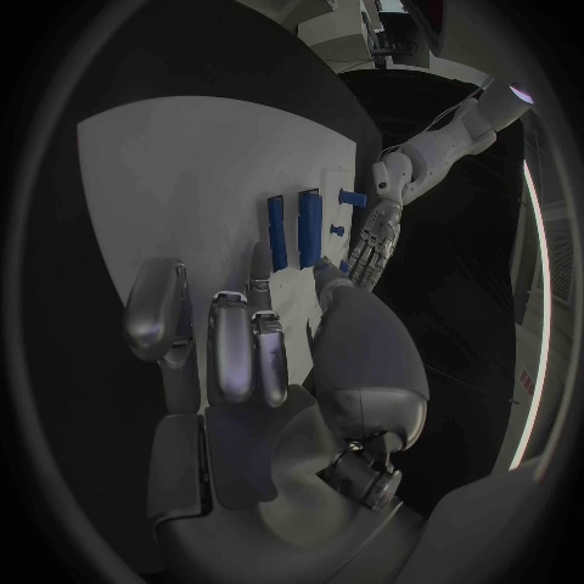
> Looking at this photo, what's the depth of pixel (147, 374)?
About 9.9 cm from the camera.
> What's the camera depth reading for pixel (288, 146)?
15.4 cm.
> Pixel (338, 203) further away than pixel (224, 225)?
yes
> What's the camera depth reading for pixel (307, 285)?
About 25.5 cm.
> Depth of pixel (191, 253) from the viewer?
Approximately 10.8 cm.
